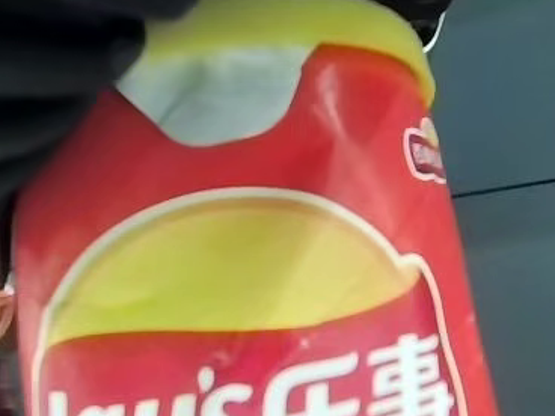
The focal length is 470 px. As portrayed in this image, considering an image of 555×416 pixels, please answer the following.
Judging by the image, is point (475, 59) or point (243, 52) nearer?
point (243, 52)

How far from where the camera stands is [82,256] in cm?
6.8

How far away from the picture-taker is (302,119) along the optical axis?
66 mm

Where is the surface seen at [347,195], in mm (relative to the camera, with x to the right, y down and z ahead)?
(10, -2, 66)

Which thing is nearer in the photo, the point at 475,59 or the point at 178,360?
the point at 178,360

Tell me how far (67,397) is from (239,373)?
0.082 feet

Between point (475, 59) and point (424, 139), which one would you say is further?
point (475, 59)

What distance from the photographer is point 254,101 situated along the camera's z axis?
67 mm

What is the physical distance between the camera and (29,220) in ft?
0.242

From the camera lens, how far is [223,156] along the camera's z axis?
6.7 cm

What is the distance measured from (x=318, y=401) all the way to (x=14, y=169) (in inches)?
2.16

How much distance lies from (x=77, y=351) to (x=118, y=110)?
35 millimetres

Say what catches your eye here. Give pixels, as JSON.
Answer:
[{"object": "red can", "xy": [258, 388]}]

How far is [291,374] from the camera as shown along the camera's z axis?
6.5cm

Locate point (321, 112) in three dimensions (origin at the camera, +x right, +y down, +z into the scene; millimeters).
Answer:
(6, -13, 66)

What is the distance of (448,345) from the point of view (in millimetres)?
72

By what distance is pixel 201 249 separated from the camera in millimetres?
66

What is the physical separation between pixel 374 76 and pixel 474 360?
1.84 inches
